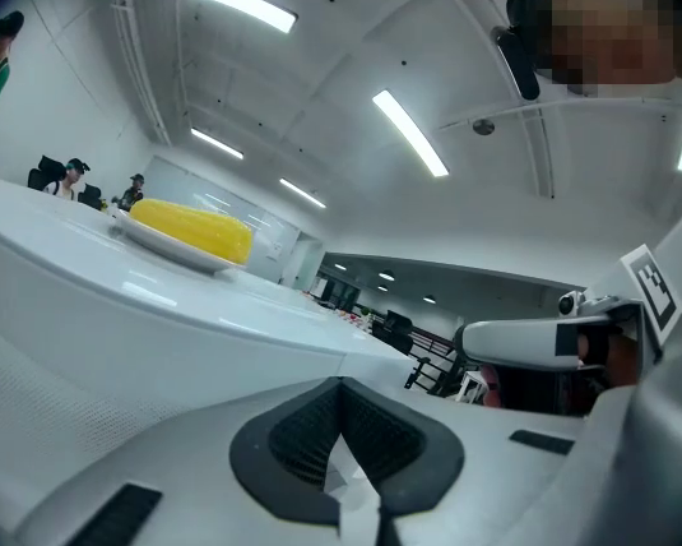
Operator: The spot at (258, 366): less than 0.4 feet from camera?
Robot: Yes
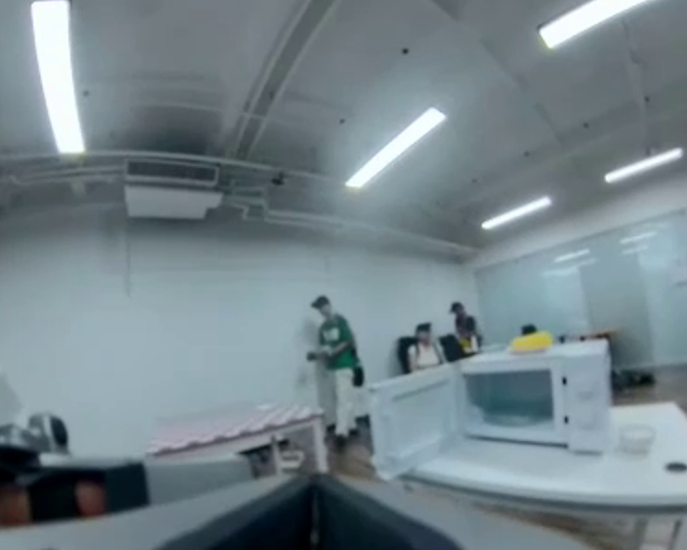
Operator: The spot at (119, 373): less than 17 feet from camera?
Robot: Yes
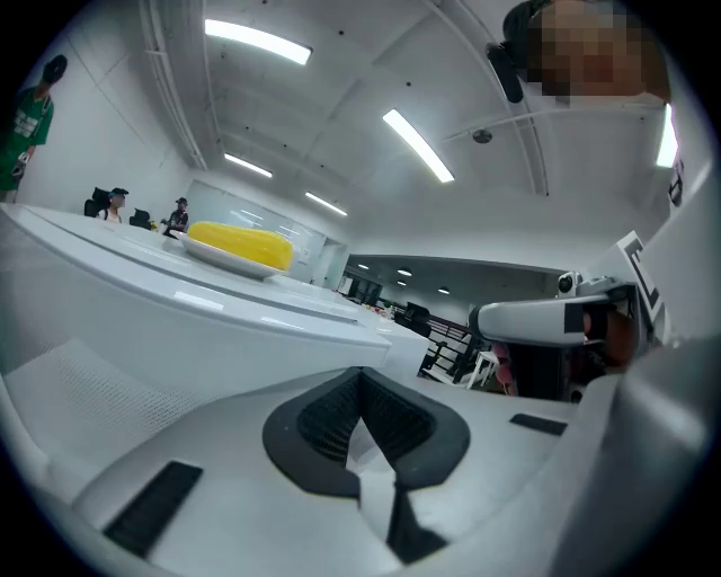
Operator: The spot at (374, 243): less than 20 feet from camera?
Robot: Yes
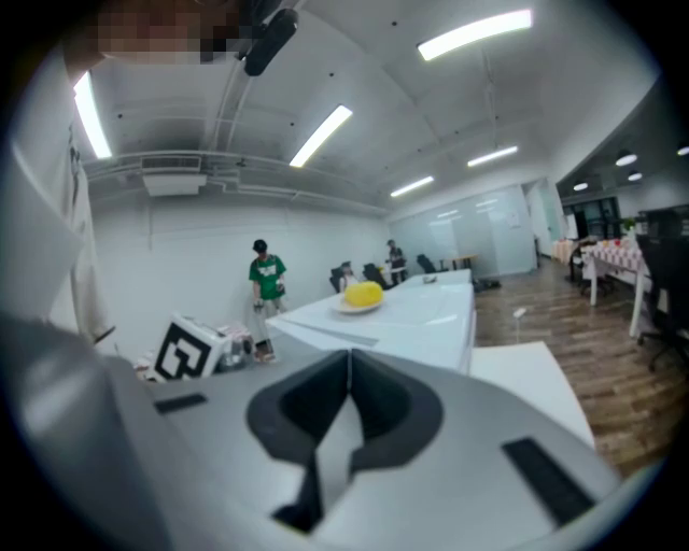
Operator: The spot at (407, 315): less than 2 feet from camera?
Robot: Yes
